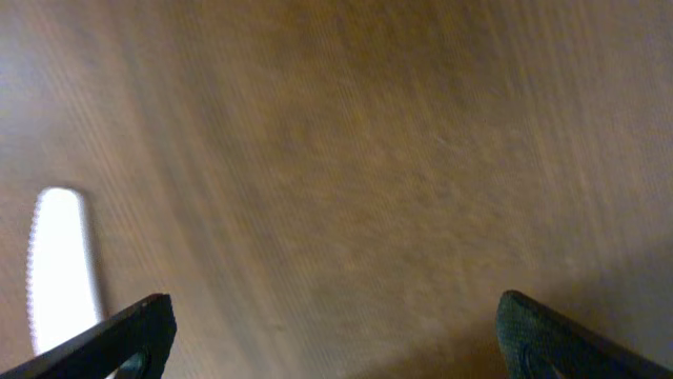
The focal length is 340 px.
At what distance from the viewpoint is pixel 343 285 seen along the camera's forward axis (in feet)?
0.528

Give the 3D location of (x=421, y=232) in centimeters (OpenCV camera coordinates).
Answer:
(4.1, 2.0, 16.7)

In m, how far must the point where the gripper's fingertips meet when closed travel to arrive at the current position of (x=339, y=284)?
0.066

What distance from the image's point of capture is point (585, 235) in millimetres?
185

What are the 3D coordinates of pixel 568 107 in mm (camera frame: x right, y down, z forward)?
(123, -44, 180)

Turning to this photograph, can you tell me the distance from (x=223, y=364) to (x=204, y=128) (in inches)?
4.14

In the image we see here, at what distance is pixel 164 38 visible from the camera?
0.142 m

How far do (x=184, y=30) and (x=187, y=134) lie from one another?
0.144 feet

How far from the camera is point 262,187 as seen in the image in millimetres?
152

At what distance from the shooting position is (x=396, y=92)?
16.2cm

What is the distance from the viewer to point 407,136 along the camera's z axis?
0.537ft

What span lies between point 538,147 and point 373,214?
0.313 feet

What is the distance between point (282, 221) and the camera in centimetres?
15.4

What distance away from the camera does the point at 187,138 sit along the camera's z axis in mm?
146

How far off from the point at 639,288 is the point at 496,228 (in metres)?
0.101

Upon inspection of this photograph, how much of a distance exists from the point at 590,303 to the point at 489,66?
0.466ft

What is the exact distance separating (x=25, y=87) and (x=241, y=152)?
0.282 ft

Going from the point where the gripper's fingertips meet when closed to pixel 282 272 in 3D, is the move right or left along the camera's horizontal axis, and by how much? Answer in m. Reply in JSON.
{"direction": "left", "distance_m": 0.024}

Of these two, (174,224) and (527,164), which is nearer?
(174,224)

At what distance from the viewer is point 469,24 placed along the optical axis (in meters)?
0.167

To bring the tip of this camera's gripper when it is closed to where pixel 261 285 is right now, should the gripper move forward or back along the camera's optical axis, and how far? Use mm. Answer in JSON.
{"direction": "forward", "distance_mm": 59}

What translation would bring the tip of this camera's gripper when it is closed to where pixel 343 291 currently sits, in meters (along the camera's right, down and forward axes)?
(0.004, 0.014, 0.066)

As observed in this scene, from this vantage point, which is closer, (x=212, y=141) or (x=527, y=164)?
(x=212, y=141)

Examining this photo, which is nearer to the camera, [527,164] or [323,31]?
[323,31]

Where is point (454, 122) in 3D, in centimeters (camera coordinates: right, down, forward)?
(5.8, -3.3, 16.8)
